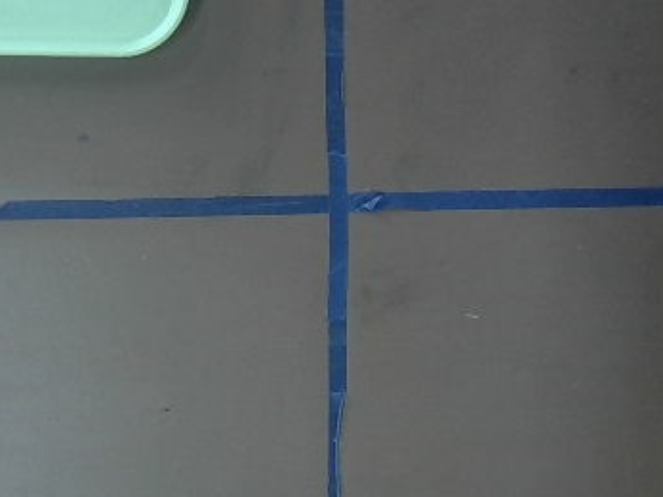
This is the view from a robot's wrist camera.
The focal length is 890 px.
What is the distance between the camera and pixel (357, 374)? Roughly 47.7 cm from the viewpoint.
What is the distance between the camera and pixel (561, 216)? Roughly 48.1 cm from the viewpoint.
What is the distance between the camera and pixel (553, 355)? Roughly 48.7 cm from the viewpoint.
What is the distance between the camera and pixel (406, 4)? Roughly 46.4 cm from the viewpoint.
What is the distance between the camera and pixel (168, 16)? Roughly 44.4 cm from the viewpoint.
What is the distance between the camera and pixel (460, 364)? Roughly 48.2 cm from the viewpoint.
